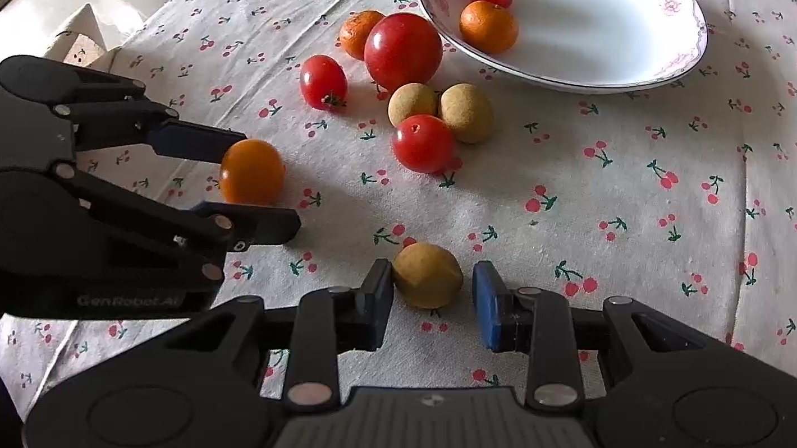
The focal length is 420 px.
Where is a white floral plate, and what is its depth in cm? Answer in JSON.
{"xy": [604, 18], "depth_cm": 25.5}
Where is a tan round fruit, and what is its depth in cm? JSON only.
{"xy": [427, 273], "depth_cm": 13.7}
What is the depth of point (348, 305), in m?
0.100
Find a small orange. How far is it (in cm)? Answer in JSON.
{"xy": [489, 28], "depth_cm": 21.4}
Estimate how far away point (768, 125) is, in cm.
20.0
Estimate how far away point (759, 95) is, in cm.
21.4
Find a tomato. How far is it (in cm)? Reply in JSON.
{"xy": [402, 51], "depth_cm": 20.6}
